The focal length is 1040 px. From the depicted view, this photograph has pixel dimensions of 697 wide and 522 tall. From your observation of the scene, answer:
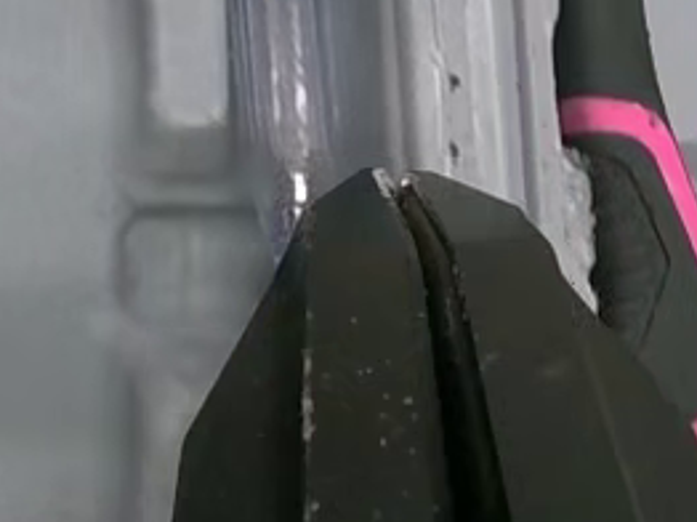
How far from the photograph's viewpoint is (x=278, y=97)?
0.12 meters

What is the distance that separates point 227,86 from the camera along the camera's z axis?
0.384ft

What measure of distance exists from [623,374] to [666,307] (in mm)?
61

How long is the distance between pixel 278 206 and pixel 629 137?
0.04 m

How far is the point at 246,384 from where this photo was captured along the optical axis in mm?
69

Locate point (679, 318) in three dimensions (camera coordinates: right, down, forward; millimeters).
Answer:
(39, 6, 126)

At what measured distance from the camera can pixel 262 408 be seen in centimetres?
6.6

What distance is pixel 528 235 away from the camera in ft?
0.26

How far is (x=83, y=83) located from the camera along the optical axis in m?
0.11

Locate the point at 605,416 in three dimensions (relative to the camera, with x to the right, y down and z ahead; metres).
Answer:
(0.016, 0.009, 0.065)

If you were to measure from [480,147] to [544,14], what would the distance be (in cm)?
2.1

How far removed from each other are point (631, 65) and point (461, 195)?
0.05 meters

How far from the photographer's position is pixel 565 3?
13.0 centimetres

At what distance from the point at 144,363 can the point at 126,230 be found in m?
0.01

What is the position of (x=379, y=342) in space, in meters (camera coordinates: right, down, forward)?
(0.002, 0.005, 0.069)

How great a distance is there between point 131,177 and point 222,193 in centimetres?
1.0

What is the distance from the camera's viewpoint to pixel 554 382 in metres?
0.07

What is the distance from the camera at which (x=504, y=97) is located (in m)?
0.12
